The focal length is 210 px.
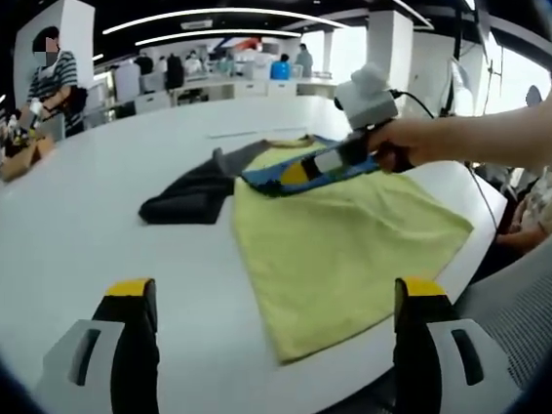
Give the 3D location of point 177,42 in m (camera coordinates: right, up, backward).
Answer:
(-2.851, 4.652, -4.000)

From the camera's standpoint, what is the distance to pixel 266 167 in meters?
0.37

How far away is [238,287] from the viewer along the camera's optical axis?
194 mm

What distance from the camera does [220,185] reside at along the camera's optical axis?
31.7 cm

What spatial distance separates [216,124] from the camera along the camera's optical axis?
609mm

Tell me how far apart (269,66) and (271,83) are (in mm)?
256

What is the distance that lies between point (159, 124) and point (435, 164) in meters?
0.94

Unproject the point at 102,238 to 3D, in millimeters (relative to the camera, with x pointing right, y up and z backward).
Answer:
(-256, -52, -225)

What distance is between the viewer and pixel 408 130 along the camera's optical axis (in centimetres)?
19.1

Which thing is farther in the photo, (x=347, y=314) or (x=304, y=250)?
(x=304, y=250)

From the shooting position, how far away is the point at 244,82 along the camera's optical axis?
2.04 m

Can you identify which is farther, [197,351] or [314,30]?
[314,30]

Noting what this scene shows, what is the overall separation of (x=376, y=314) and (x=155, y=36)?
22.078 feet

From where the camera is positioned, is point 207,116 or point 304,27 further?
point 304,27

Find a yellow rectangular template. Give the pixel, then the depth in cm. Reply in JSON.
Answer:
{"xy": [343, 247], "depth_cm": 23.6}

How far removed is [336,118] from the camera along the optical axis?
27.94 inches

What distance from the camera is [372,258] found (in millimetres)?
220

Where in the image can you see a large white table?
(70, 218)

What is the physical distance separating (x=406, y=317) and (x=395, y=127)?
0.21m
